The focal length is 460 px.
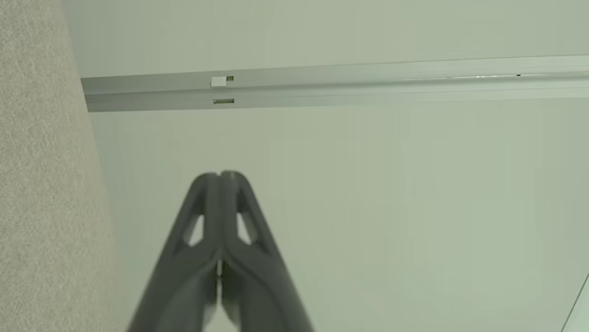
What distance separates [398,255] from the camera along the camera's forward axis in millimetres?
963

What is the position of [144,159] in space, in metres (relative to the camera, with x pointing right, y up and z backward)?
(-0.269, 0.013, -0.807)

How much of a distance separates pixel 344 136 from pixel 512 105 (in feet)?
0.866

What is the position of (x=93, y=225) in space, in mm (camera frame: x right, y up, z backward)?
(-184, -55, -401)

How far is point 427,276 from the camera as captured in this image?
998mm

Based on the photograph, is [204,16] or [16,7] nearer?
[16,7]

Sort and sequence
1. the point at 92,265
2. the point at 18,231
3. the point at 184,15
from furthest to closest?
the point at 184,15 → the point at 92,265 → the point at 18,231

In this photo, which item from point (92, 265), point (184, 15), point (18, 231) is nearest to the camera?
point (18, 231)

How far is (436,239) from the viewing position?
0.945 metres

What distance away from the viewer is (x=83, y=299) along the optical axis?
36.4cm

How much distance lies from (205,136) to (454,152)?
1.399 ft

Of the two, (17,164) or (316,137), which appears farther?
(316,137)

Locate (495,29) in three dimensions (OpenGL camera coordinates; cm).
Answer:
(29.2, 20.1, -72.5)

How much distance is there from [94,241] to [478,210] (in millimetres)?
726

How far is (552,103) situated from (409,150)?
0.223 m

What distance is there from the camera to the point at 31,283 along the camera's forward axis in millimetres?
270

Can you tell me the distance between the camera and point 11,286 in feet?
0.803

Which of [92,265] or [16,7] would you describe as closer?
[16,7]

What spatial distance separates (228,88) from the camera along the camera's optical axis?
2.451ft

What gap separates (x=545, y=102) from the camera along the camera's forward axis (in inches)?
31.44

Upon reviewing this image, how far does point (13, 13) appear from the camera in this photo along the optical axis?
260 mm

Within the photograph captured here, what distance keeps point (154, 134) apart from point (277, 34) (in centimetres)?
27.5

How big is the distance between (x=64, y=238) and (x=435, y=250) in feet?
2.576
